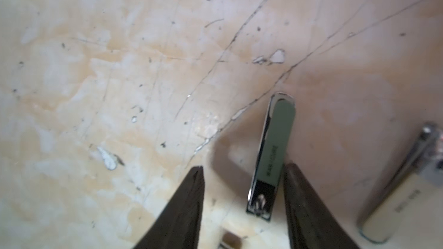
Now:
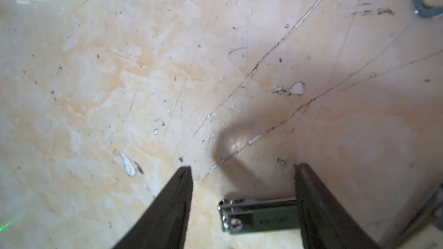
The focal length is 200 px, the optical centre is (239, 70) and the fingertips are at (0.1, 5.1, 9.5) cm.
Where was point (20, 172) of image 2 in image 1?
out of view
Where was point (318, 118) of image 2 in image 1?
[300, 84]
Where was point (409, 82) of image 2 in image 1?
[385, 37]
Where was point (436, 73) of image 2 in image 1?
[410, 26]
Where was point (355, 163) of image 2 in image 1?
[339, 124]
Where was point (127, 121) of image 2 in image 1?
[101, 112]
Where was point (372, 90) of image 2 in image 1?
[351, 50]
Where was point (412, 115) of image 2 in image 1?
[390, 70]
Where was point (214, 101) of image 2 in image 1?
[193, 79]
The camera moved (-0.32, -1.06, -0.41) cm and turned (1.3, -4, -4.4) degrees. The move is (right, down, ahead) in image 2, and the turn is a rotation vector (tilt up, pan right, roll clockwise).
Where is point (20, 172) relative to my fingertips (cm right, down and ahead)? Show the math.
Same point in image 1: out of view, so can't triangulate
Depth ~ 16.6 cm
Right of the camera ~ -18.2 cm
Down from the camera ~ 7.9 cm
From the fingertips = (right, down, depth) - fingertips = (-18.2, 7.9, 16.6) - (0.1, 5.1, 9.5) = (-18.3, 2.8, 7.1) cm
Between the fingers? no
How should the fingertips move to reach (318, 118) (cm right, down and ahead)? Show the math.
Same point in image 1: (300, 84)
Lens distortion: small, but non-square pixels can throw off triangulation
Depth ~ 9.5 cm
Right of the camera ~ 3.7 cm
Down from the camera ~ 2.1 cm
From the fingertips = (right, down, depth) - fingertips = (3.7, 2.1, 9.5) - (0.1, 5.1, 9.5) = (3.6, -3.0, 0.0) cm
Between the fingers? no
